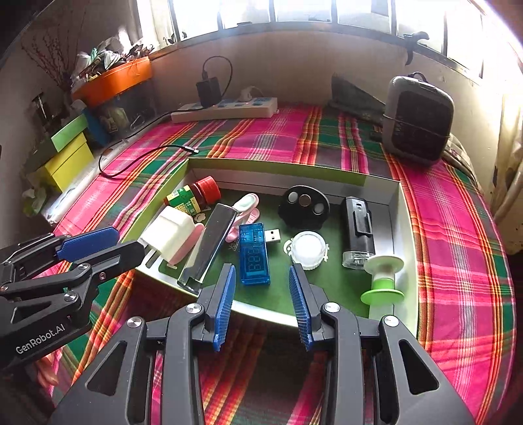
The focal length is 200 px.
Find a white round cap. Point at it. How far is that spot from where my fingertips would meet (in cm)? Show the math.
Where the fingertips would meet: at (262, 274), depth ≈ 12.9 cm
White round cap: at (307, 247), depth ≈ 15.3 cm
Ahead = object depth − fingertip depth = 15.3 − 12.9 = 2.4 cm
Right of the fingertips ≈ 3.6 cm
Down from the fingertips ≈ -1.5 cm
Distance = √(ahead² + right² + down²) = √(2.4² + 3.6² + (-1.5)²) = 4.6 cm
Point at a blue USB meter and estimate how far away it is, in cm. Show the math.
Pixel: (253, 251)
Opposite edges: (239, 256), (266, 253)
Size in the image = √((266 − 239)² + (256 − 253)²) = 27 px
True size ≈ 2.2 cm
Depth = focal length × true size ÷ size in the image = 200 × 2.2 ÷ 27 = 16.3 cm
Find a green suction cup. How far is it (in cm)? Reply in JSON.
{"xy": [382, 267], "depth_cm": 12.6}
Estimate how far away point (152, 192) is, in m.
0.249
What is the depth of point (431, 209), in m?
0.184
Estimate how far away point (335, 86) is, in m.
0.361
